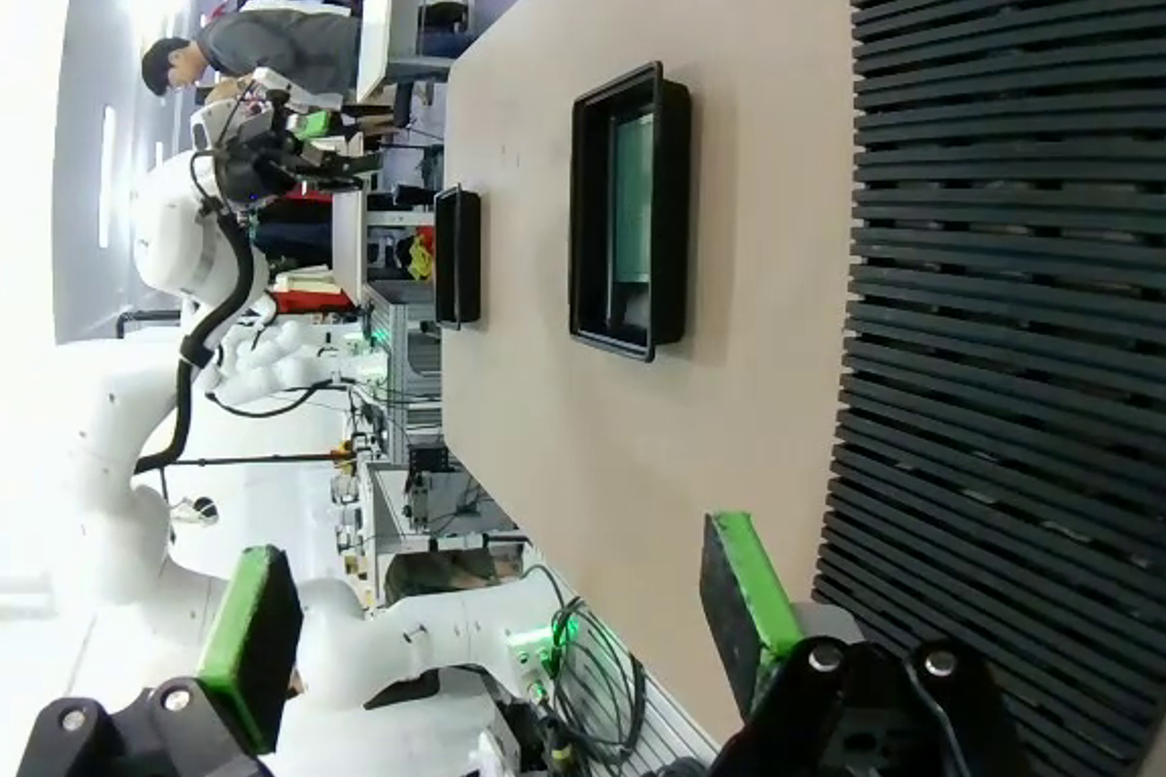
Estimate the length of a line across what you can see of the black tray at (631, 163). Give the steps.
True size ≈ 19.0 cm
Edge pixels: (627, 353), (631, 73)
Size in pixels = √((631 − 627)² + (353 − 73)²) = 280 px
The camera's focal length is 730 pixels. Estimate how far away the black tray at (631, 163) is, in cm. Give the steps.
Depth = focal length × true size ÷ size in pixels = 730 × 19.0 ÷ 280 = 49.5 cm
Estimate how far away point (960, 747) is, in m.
0.076
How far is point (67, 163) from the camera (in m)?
3.885
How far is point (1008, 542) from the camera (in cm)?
21.6
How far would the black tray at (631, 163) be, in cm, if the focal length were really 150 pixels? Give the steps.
Depth = focal length × true size ÷ size in pixels = 150 × 19.0 ÷ 280 = 10.2 cm
